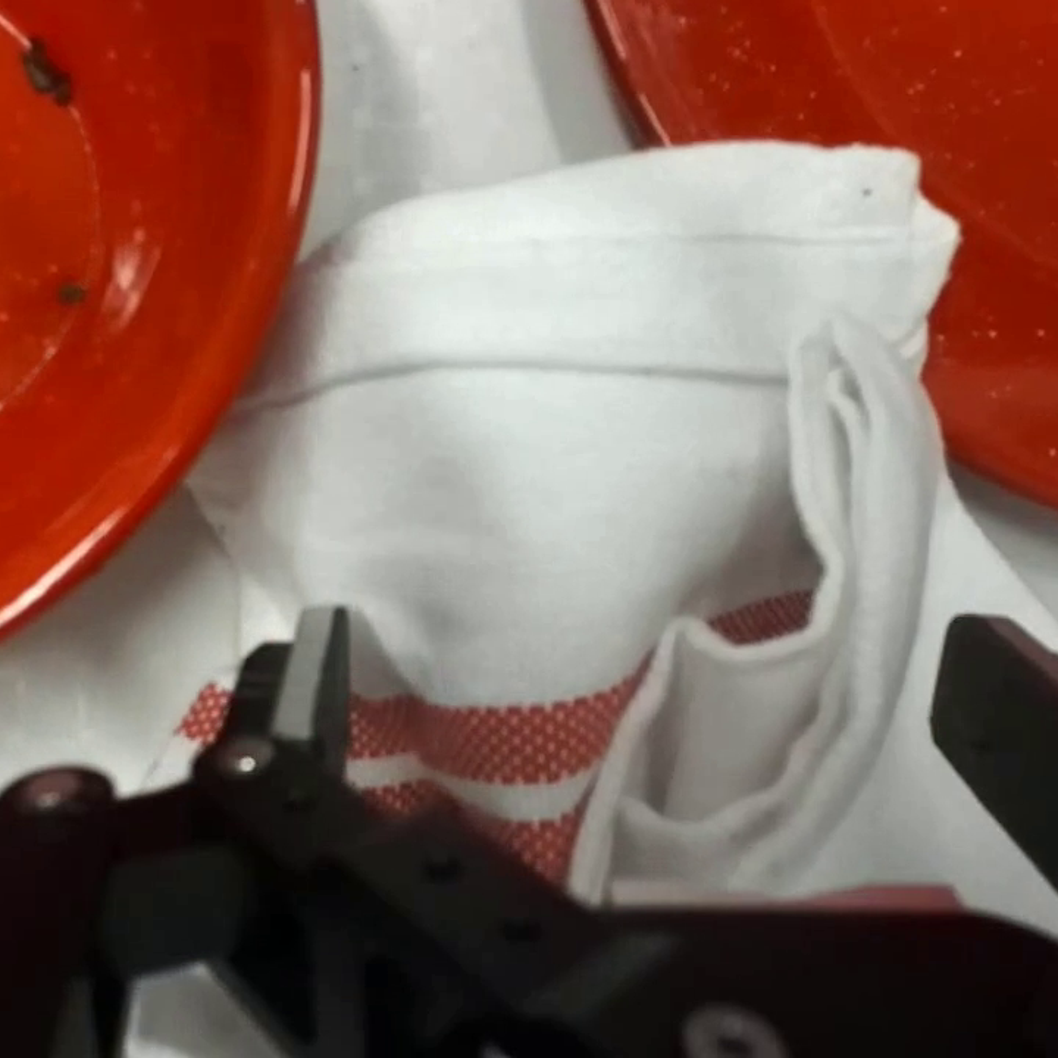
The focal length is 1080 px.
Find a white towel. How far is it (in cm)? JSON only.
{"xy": [575, 453], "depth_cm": 14.4}
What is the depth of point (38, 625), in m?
0.185
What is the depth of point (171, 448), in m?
0.131
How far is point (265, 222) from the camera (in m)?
0.142
